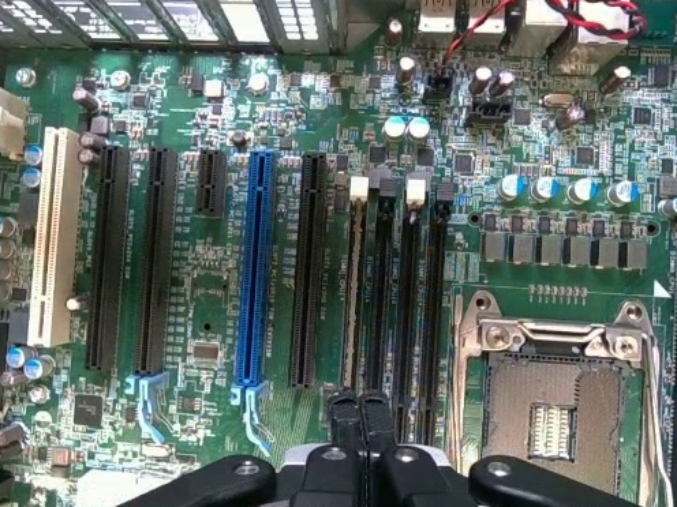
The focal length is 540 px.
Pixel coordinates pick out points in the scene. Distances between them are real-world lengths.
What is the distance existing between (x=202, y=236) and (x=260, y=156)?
0.132 feet

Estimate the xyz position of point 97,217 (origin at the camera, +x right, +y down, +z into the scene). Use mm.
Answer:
(-95, -14, 208)

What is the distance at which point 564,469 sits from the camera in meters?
0.201

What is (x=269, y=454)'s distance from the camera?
209 millimetres

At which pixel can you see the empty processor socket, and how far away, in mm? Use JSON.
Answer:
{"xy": [552, 390], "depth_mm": 203}

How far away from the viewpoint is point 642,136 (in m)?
0.210

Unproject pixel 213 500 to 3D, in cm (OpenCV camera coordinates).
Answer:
(-2.2, 4.3, 9.1)

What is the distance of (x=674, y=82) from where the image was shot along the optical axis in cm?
21.1

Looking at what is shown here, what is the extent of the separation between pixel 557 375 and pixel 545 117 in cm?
9.9

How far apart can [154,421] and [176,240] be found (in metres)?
0.074

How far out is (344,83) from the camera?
0.708 ft

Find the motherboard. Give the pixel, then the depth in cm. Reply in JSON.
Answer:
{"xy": [206, 269], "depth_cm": 21.4}

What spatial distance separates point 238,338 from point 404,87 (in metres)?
0.119

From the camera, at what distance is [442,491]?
97 mm

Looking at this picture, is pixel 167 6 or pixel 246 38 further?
pixel 246 38

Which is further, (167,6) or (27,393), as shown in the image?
(27,393)

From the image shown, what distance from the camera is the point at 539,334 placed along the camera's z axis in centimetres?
20.3

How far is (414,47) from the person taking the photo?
213mm
